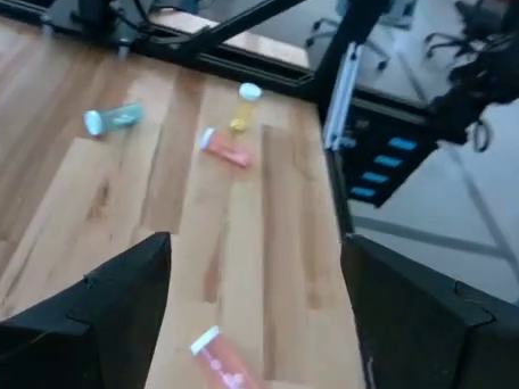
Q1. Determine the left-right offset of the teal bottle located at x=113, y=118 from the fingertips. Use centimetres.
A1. 14.3 centimetres to the left

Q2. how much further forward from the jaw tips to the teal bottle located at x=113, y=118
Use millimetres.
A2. 319 millimetres

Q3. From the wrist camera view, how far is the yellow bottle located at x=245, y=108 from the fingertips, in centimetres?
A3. 37.2 centimetres

